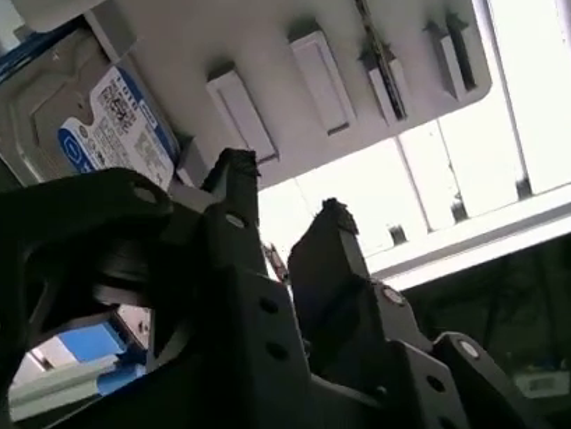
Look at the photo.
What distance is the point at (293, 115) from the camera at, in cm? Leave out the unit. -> 30.8
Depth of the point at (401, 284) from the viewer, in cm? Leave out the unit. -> 38.0
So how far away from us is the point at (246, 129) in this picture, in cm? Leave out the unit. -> 30.4
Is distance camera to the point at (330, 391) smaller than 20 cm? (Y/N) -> Y
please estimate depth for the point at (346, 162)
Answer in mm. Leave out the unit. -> 335
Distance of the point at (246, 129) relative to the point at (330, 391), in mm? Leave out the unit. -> 230
